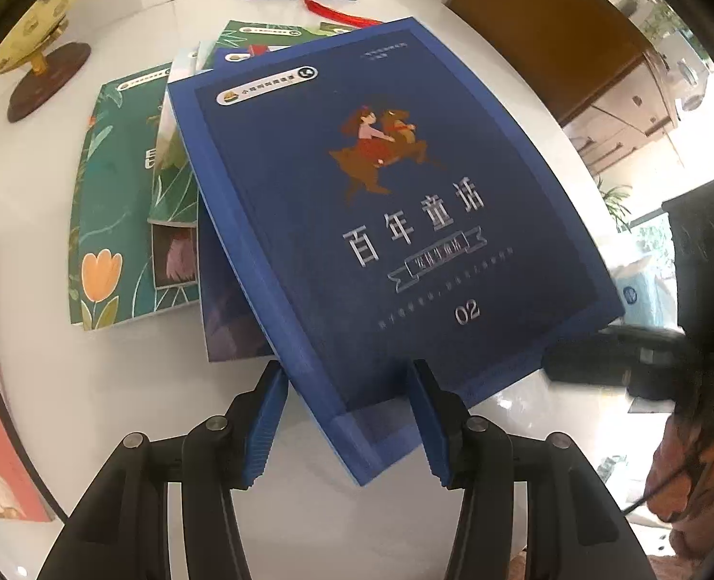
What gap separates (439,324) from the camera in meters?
0.12

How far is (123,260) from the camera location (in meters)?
0.13

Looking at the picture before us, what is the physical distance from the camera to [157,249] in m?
0.13

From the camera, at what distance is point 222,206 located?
0.369 ft

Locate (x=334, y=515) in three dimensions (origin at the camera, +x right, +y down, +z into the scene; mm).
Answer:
(-11, 130, 133)

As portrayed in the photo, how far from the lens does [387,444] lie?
0.11 meters

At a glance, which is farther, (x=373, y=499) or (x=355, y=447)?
(x=373, y=499)

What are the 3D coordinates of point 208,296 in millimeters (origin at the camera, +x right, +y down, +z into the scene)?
(-63, 3, 114)

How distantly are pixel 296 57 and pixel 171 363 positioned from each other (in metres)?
0.19

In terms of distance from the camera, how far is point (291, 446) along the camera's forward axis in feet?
0.45

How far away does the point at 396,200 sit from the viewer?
0.13 metres

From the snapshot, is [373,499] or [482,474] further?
[373,499]

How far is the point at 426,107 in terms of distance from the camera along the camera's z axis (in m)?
0.14

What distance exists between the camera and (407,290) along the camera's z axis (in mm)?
123

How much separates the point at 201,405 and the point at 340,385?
0.08 meters

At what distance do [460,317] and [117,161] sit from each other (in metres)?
0.23

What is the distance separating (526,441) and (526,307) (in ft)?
0.25

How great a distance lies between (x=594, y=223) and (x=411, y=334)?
340mm

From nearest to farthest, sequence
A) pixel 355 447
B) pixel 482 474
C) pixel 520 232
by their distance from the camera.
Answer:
pixel 482 474, pixel 355 447, pixel 520 232

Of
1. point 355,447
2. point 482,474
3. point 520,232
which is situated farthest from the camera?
point 520,232

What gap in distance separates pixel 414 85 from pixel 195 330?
0.598 feet

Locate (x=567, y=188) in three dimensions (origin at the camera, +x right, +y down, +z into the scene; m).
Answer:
(0.253, -0.121, 0.273)

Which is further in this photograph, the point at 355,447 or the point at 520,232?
the point at 520,232
